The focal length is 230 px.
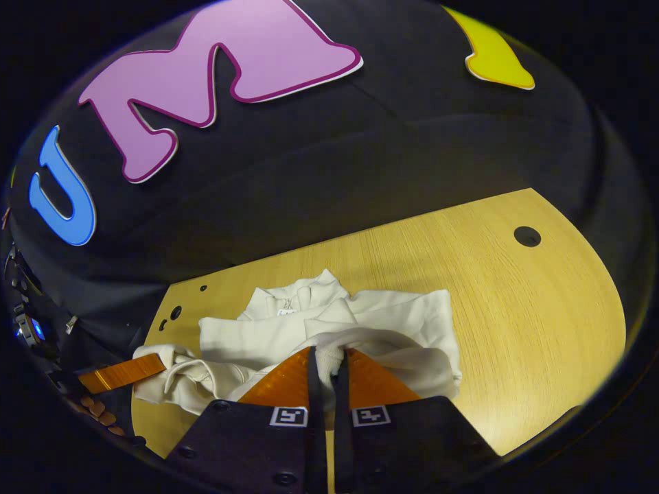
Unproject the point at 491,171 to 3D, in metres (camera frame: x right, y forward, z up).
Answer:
(0.313, 0.317, 0.166)

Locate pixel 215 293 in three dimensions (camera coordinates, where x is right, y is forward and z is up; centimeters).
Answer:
(-27.2, 46.5, -12.6)

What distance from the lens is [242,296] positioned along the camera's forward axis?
0.432m

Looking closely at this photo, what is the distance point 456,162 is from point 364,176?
169mm

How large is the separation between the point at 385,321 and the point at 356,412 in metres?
0.241

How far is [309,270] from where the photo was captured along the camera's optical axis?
427 millimetres

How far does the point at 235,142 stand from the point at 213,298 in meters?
0.395

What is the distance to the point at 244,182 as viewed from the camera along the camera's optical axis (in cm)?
29.3

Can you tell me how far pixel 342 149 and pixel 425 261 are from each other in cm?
23.8

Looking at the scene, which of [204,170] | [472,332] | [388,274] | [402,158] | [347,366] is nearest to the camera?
[347,366]

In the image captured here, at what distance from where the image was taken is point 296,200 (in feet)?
1.113

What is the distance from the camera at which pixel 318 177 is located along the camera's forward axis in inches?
12.16

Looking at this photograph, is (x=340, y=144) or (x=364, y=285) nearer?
(x=340, y=144)

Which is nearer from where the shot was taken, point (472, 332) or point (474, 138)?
point (472, 332)

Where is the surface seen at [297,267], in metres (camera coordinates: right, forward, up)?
(-0.065, 0.442, -0.048)

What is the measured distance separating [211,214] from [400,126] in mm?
331

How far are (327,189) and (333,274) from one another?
0.172 metres

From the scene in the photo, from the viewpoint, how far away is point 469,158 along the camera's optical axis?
29.5 centimetres

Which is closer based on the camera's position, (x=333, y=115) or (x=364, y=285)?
(x=333, y=115)

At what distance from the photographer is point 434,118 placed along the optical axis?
24.0 cm

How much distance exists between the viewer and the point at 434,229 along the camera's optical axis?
38.1 centimetres

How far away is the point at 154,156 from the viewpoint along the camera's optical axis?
20.8cm

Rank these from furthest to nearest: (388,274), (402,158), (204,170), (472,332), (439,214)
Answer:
(439,214) → (388,274) → (402,158) → (204,170) → (472,332)
